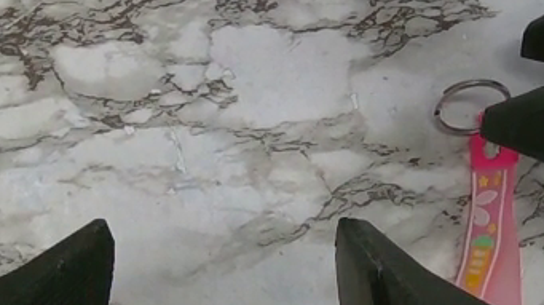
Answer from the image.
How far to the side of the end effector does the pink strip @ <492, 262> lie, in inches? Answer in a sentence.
With respect to the gripper tips, the lateral displacement of the pink strip @ <492, 262> is 3.9 in to the right.
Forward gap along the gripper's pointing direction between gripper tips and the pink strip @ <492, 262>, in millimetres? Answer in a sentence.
The along-axis distance from the fingertips to the pink strip @ <492, 262> works out to 41 mm.
